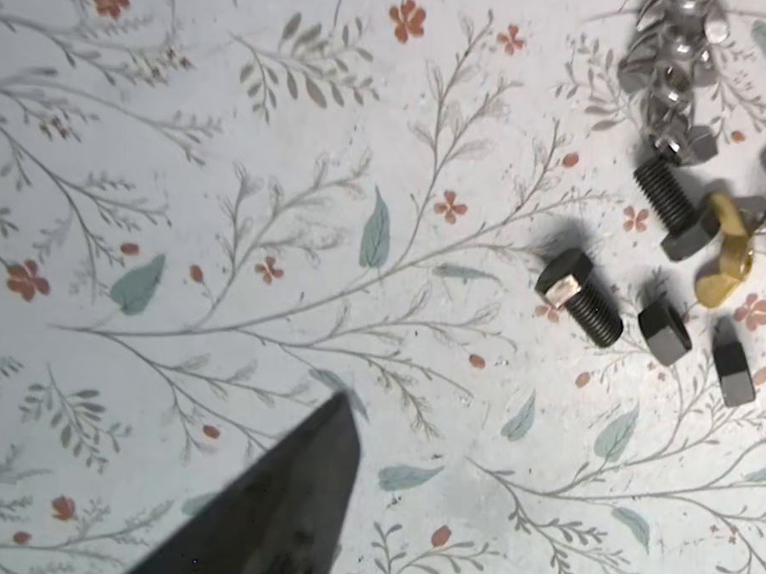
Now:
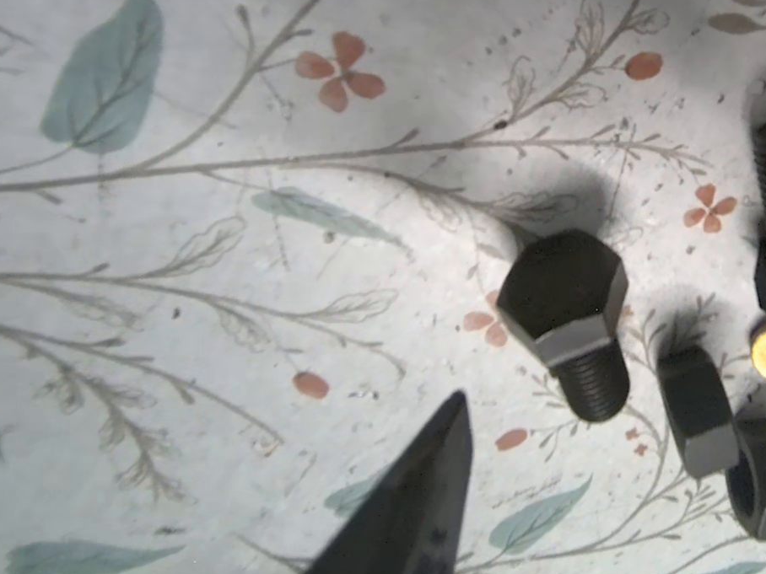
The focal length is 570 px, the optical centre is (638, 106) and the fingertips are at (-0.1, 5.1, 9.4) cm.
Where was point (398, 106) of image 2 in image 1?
[475, 214]
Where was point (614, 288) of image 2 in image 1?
[595, 273]
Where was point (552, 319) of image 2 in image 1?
[550, 284]
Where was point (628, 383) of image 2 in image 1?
[621, 325]
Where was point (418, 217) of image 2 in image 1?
[497, 262]
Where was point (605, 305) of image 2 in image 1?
[586, 279]
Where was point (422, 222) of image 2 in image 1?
[500, 264]
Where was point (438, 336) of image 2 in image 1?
[525, 323]
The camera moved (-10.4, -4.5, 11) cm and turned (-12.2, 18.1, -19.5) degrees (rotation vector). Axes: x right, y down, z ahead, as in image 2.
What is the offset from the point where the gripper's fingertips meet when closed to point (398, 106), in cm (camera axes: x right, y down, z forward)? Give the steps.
Same point in image 1: (475, 214)
Lens distortion: small
Without the rotation = (475, 214) rotated by (12.2, -18.1, 19.5) degrees = (247, -4)
Disparity in x = 247 - 398 = -151 px
Pixels from centre = 247 - 638 = -391 px
Depth = (focal length × move right - pixels from centre × move ahead) / disparity = (570 × (-10.4) - (-391) × 11) / (-151) = (-5928 - (-4301)) / (-151) = -1627 / (-151) = 10.8 cm
Right of the camera = (x - centre x) × depth / focal length = (398 - 638) × 10.8 / 570 = -4.5 cm
Down from the camera = (y - centre y) × depth / focal length = (106 - 106) × 10.8 / 570 = 0.0 cm
Offset = (right, down, depth) - fingertips = (-4.5, 0.0, 10.8) - (-0.1, 5.1, 9.4) = (-4.4, -5.1, 1.4) cm
If I closed now, would that point be between the fingertips? no
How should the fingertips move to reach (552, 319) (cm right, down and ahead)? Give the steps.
Same point in image 1: (550, 284)
Lens distortion: small
Without the rotation = (550, 284) rotated by (12.2, -18.1, 19.5) degrees = (319, 97)
Disparity in x = 319 - 552 = -233 px
Pixels from centre = 319 - 638 = -319 px
Depth = (focal length × move right - pixels from centre × move ahead) / disparity = (570 × (-10.4) - (-319) × 11) / (-233) = (-5928 - (-3509)) / (-233) = -2419 / (-233) = 10.4 cm
Right of the camera ≈ -1.6 cm
Down from the camera ≈ 3.6 cm
Offset = (right, down, depth) - fingertips = (-1.6, 3.6, 10.4) - (-0.1, 5.1, 9.4) = (-1.5, -1.5, 1.0) cm
If I closed now, would that point be between the fingertips? no
